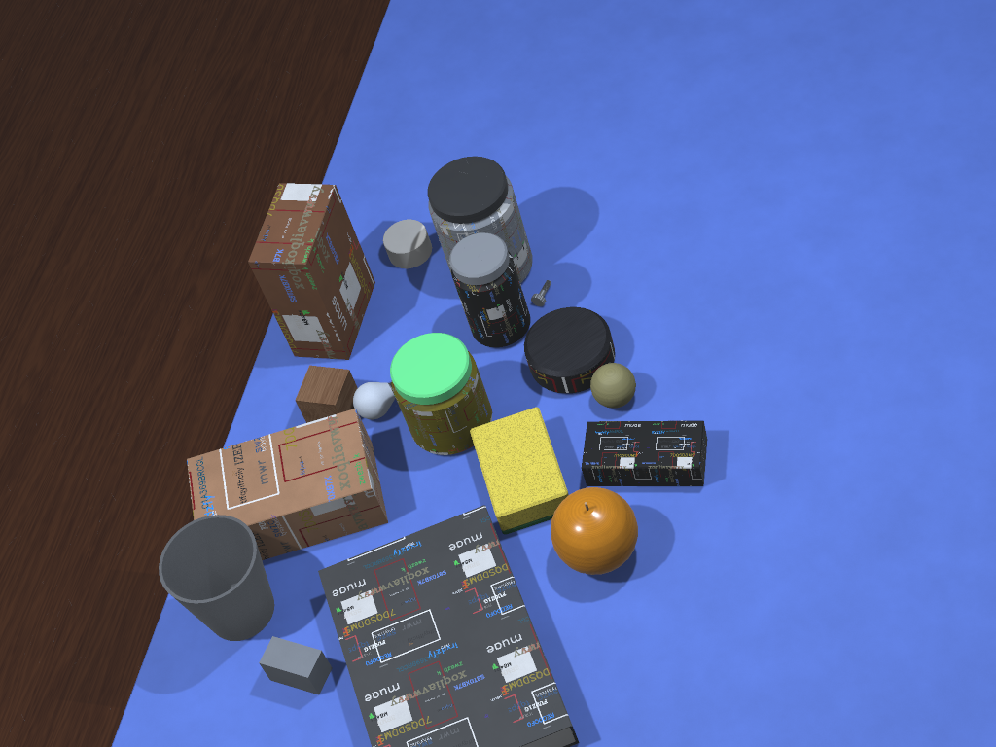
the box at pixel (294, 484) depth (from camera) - 1.6 m
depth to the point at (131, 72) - 3.3 m
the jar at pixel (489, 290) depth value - 1.6 m
